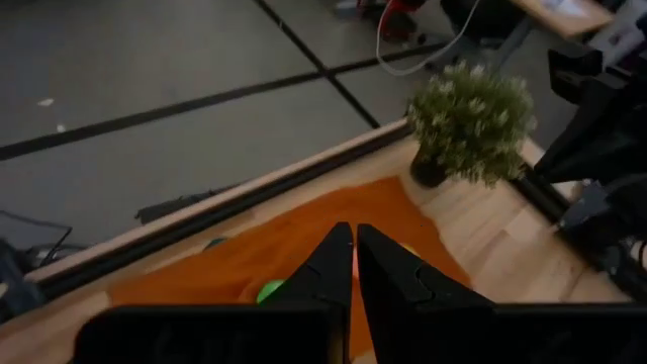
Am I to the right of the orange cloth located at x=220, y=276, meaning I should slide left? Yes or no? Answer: Yes.
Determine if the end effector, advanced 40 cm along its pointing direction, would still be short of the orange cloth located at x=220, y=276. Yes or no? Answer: No.
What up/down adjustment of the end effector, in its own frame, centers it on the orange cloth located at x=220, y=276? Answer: Down: 18.6 cm.
